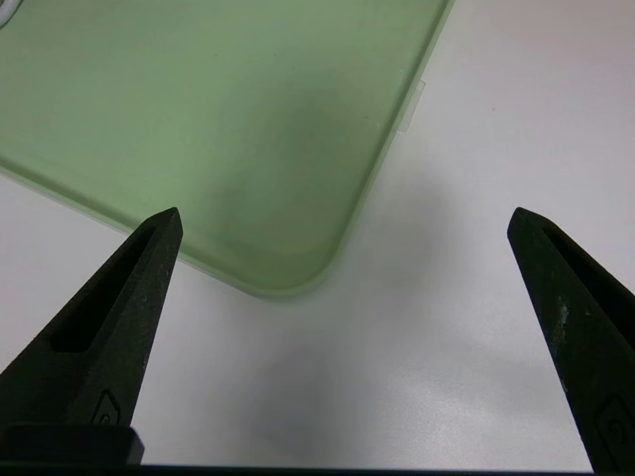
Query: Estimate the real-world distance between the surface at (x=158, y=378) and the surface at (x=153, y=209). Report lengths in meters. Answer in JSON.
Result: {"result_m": 0.091}
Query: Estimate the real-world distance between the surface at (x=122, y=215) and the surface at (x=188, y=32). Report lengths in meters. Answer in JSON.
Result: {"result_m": 0.114}
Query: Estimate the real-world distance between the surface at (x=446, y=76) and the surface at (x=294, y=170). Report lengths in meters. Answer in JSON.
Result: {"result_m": 0.096}
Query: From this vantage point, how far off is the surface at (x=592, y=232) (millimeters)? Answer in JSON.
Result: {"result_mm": 215}
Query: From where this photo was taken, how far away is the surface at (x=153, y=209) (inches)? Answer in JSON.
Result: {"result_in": 9.2}
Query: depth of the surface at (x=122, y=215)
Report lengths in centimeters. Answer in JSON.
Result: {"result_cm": 23.5}
